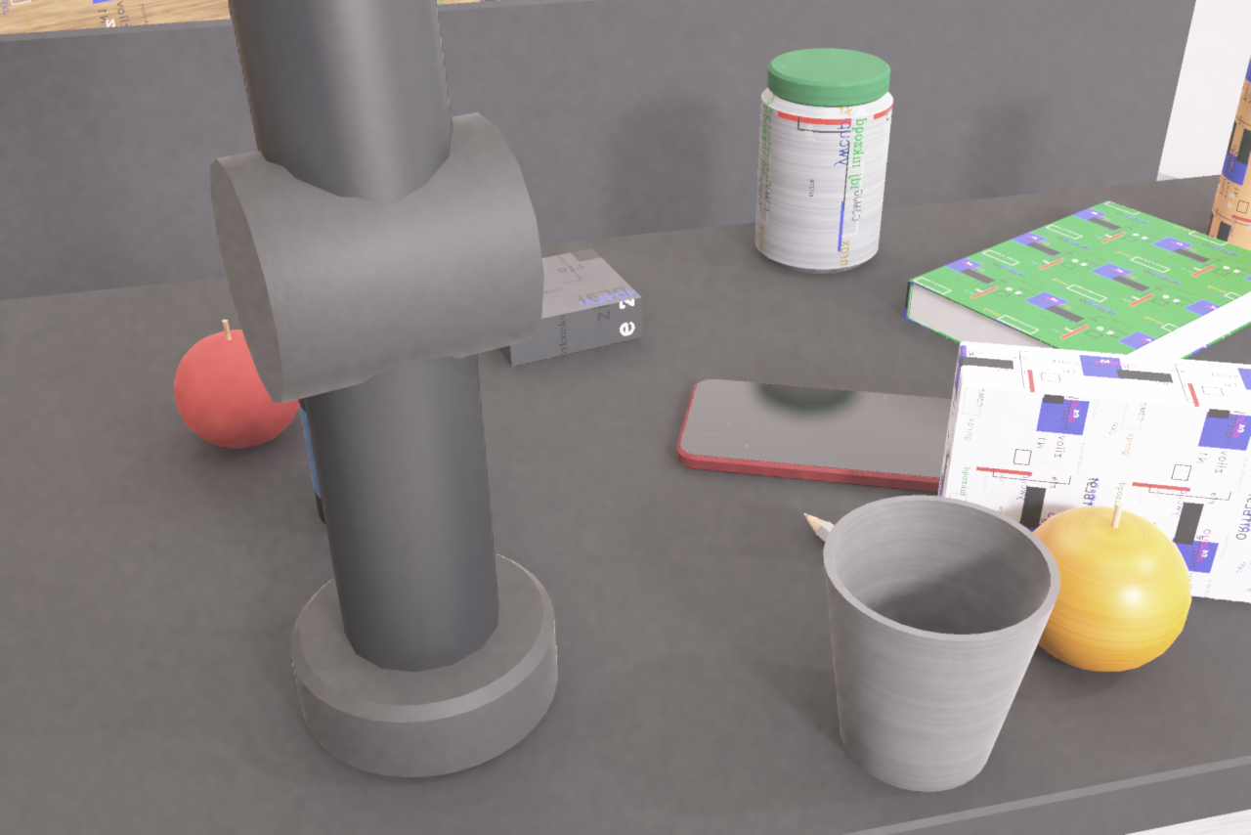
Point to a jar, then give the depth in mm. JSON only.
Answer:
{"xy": [822, 159], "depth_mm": 749}

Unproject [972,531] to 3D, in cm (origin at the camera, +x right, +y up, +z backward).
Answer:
(12.4, -4.1, -45.1)

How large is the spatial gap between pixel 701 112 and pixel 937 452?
501 mm

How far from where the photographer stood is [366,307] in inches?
14.09

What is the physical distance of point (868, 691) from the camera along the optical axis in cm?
42.3

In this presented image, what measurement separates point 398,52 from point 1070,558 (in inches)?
11.76

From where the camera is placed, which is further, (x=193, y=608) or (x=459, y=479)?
(x=193, y=608)

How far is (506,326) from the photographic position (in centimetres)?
38.7

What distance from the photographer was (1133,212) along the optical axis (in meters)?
0.81

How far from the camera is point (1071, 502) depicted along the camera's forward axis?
516 millimetres

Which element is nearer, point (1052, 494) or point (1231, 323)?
point (1052, 494)

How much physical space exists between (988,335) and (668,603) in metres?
0.28

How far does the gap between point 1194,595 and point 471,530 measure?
1.011 feet

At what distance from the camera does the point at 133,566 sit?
555mm

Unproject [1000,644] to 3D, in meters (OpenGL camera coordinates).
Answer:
(0.117, -0.071, -0.394)

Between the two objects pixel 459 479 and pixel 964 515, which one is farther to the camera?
pixel 964 515

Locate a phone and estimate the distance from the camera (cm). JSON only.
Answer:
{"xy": [815, 434], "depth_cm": 62.3}

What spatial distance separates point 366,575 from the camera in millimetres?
426

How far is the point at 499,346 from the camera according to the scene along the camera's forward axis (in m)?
0.40
